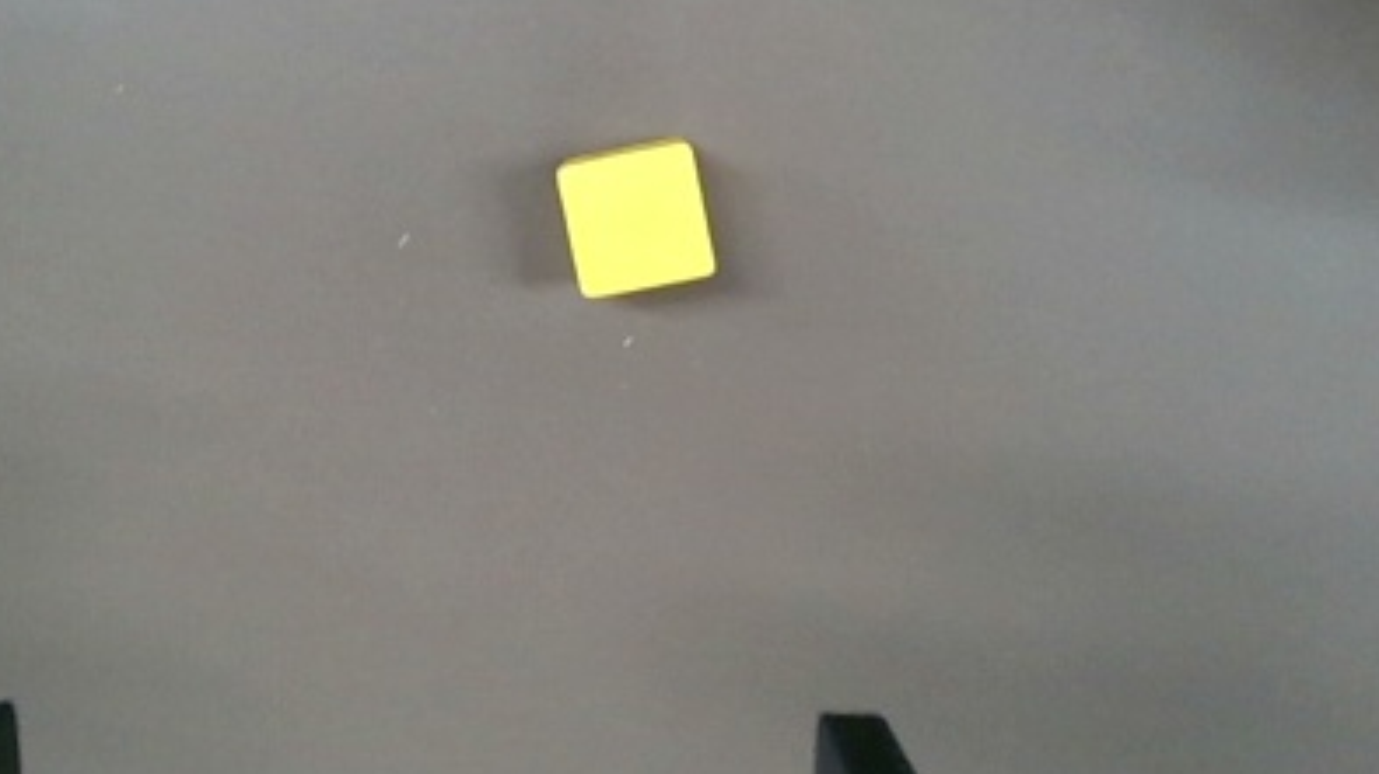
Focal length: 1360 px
### width of the block? A rough figure will do.
5 cm.

### In this picture, how far from the camera is the block? A rough figure will do.
49 cm.

